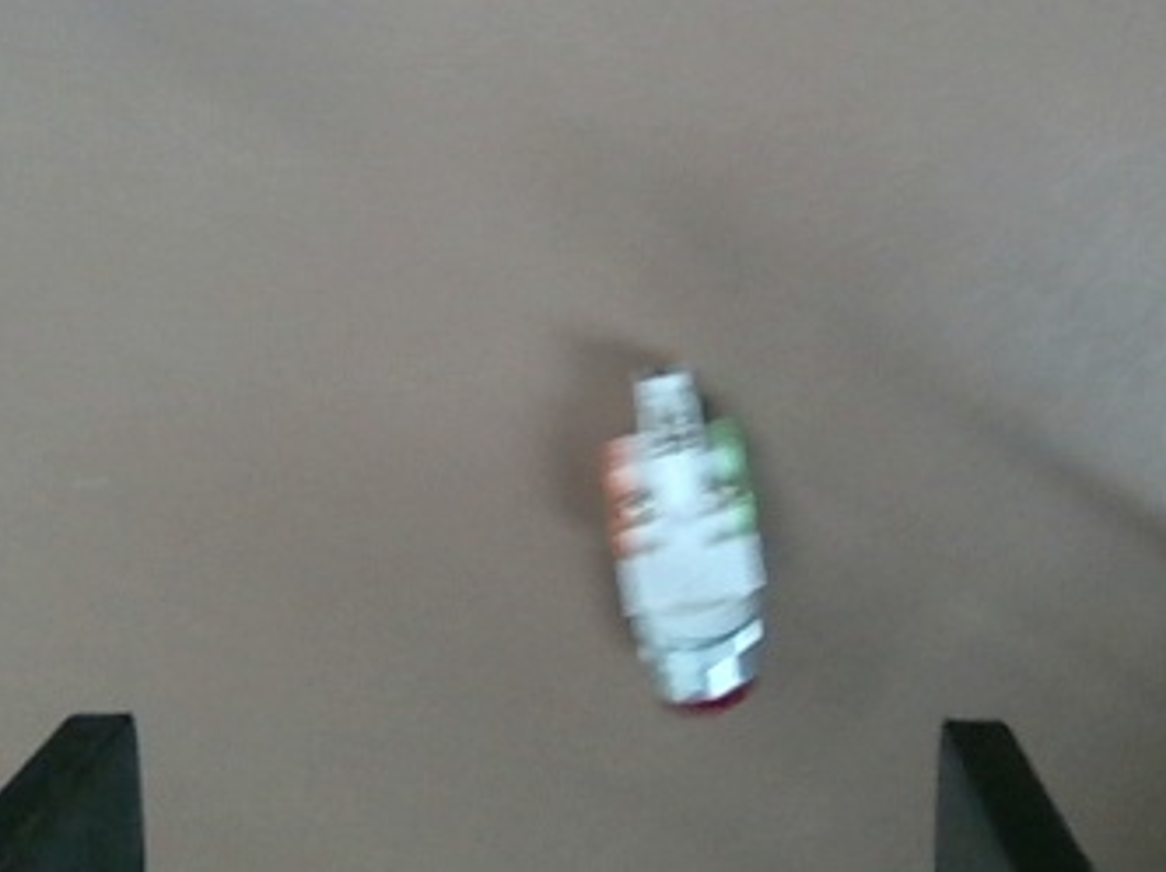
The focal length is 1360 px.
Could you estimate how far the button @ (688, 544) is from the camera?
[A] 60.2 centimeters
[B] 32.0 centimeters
B
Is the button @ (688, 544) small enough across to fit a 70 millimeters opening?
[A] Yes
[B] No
A
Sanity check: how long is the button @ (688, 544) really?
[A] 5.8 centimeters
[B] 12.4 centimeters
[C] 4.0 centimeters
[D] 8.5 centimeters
D
